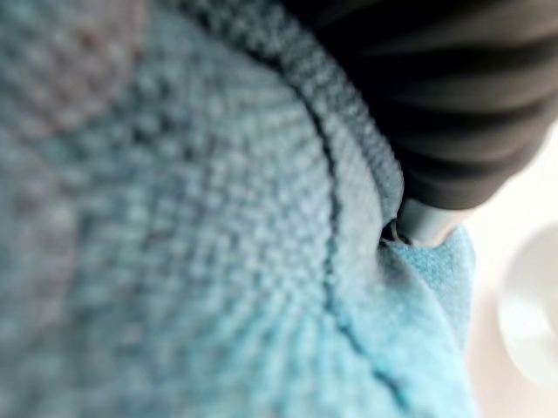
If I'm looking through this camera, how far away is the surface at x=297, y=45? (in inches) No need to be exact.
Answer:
Close to 2 inches.
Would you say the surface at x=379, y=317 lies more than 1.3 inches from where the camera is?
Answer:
yes
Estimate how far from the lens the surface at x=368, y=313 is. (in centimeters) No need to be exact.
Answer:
Approximately 6 centimeters.
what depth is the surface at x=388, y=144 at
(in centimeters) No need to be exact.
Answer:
It's about 6 centimeters away.
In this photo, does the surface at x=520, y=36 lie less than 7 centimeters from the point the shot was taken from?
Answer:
yes
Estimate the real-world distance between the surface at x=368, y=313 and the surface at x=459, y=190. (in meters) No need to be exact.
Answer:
Looks like 0.04 meters.
